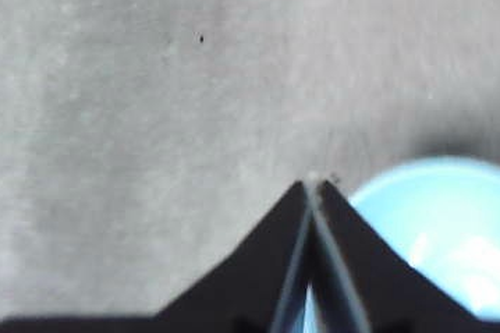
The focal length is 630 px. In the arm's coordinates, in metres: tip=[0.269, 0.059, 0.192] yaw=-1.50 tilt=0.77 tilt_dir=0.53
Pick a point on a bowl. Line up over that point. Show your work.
Bowl: pixel (486, 247)
Where the gripper would land: (460, 237)
Gap right in the image ≈ 0.011 m
Gap up in the image ≈ -0.004 m
Image right, in the arm's axes = (cos(yaw), sin(yaw)) = (cos(-1.50), sin(-1.50)) = (0.071, -0.997)
Image up, in the arm's axes = (-sin(yaw), cos(yaw)) = (0.997, 0.071)
Move = gap right × image right + gap up × image up = 0.011 × (0.071, -0.997) + (-0.004) × (0.997, 0.071) = (-0.003, -0.011) m
New position = tip + move = (0.269, 0.059) + (-0.003, -0.011) = (0.266, 0.048) m
Length of the move = √((-0.003)² + (-0.011)²) = 0.011 m
Lined up before moving (within 0.02 m)? 0.011 < 0.02, so yes
